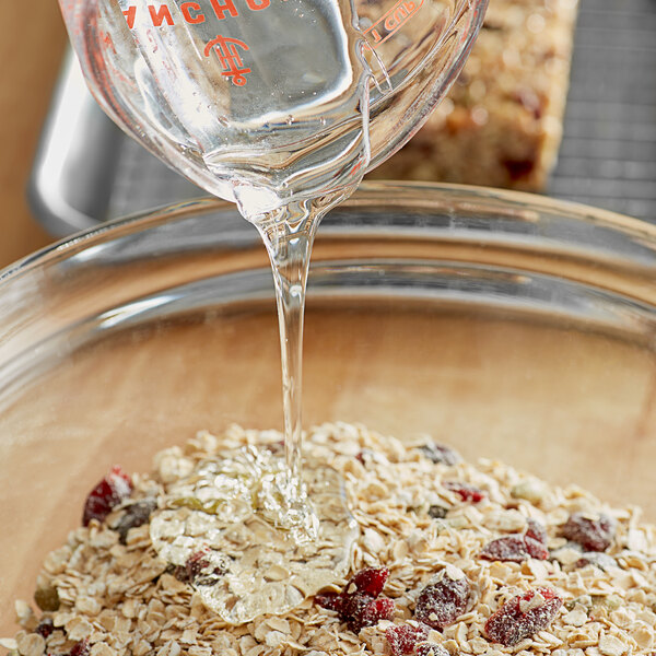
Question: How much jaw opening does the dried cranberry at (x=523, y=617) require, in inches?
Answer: 0.3 in.

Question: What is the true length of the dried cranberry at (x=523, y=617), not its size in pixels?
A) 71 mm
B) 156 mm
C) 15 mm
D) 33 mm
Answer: C) 15 mm

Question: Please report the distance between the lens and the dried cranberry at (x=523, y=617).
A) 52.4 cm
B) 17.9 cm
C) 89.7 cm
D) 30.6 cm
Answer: D) 30.6 cm

